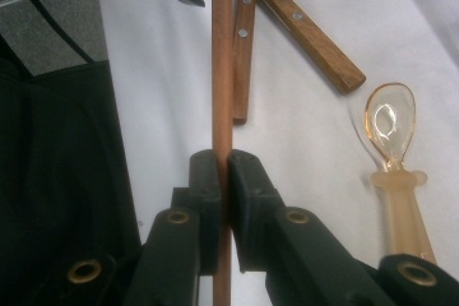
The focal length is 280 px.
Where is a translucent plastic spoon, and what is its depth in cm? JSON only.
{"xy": [389, 111], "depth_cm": 17.1}
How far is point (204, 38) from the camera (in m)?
0.20
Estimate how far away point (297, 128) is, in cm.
17.3
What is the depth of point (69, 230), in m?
0.20
